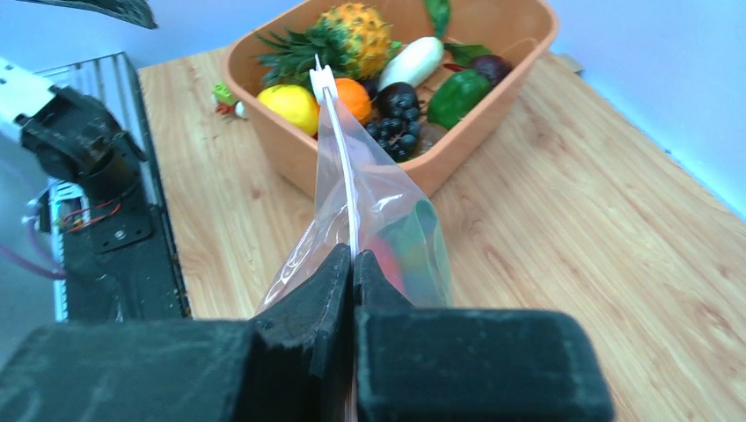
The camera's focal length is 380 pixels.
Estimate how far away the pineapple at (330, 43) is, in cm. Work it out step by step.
Physical span ≈ 14.7 cm
Opposite edges: (276, 51), (390, 36)
Span in the image = sqrt((390 - 276)^2 + (51 - 36)^2) = 115 px
Depth = focal length * physical span / span in the image = 380 * 14.7 / 115 = 48.6 cm
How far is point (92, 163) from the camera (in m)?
0.419
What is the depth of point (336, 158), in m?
0.166
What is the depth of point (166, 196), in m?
0.520
